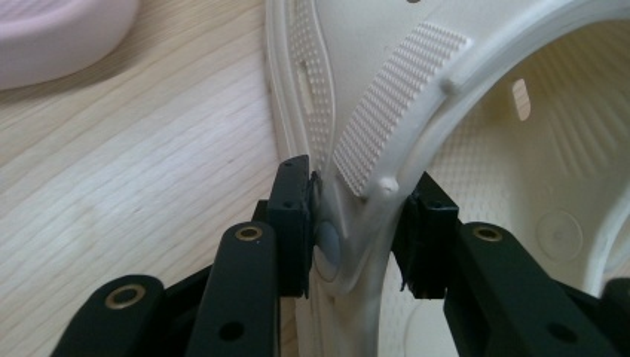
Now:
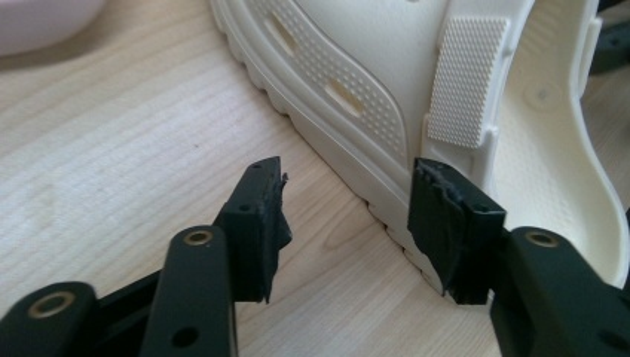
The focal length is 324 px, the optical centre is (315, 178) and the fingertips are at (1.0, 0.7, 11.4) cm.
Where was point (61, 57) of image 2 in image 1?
[98, 77]
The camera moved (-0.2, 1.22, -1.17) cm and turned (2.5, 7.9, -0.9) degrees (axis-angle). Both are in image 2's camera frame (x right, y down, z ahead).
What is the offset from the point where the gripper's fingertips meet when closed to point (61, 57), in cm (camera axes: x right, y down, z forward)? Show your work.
Match in image 1: (98, 77)
Lens distortion: small
Without the rotation = (98, 77) rotated by (-2.5, -7.9, 0.9) degrees = (32, 78)
Parallax in x = 32 - 61 = -29 px
Pixels from centre = 32 - 315 = -283 px
Depth = (focal length * move right - pixels from centre * move ahead) / parallax = (324 * (-0.2) - (-283) * (-1.17)) / (-29) = (-64.8 - 331.11) / (-29) = -395.91 / (-29) = 13.7 cm
Right of the camera ≈ -10.9 cm
Down from the camera ≈ -5.2 cm
From the fingertips = (right, down, depth) - fingertips = (-10.9, -5.2, 13.7) - (1.0, 0.7, 11.4) = (-11.9, -5.9, 2.3) cm
Is that point where the fingertips would close? no
